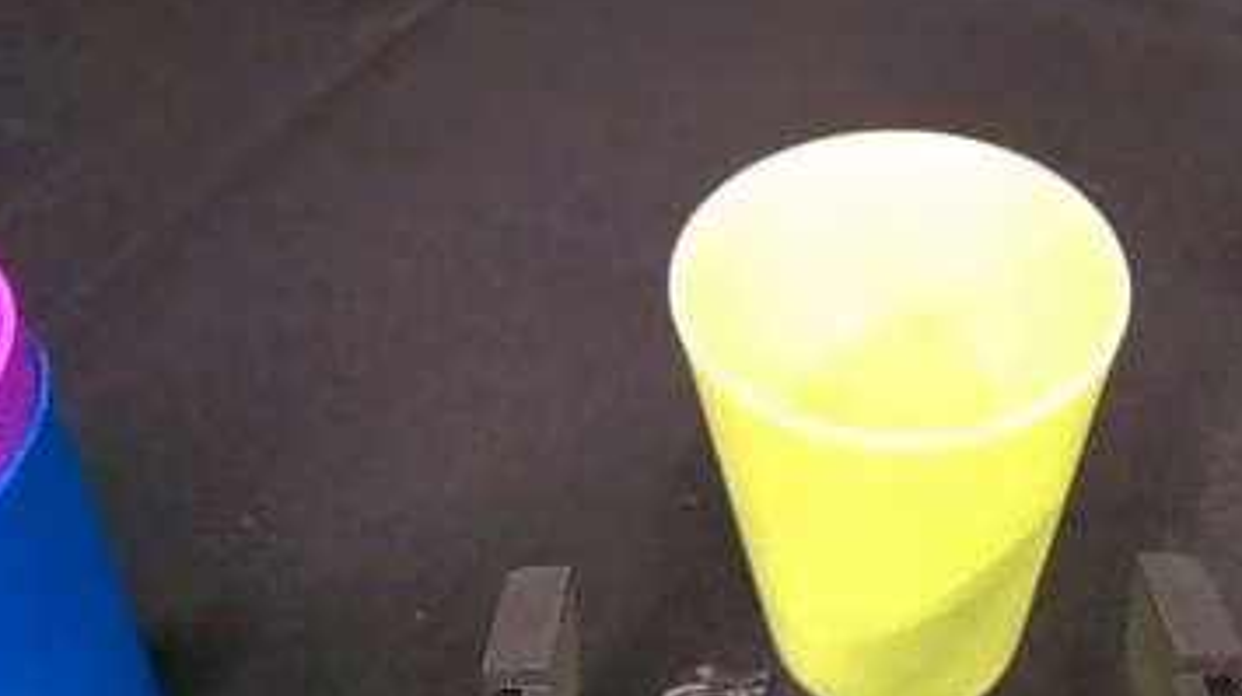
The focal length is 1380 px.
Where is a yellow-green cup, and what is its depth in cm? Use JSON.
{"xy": [904, 302], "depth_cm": 22.6}
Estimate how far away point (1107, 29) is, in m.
0.38
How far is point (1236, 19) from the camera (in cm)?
38.4
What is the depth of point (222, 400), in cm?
29.2
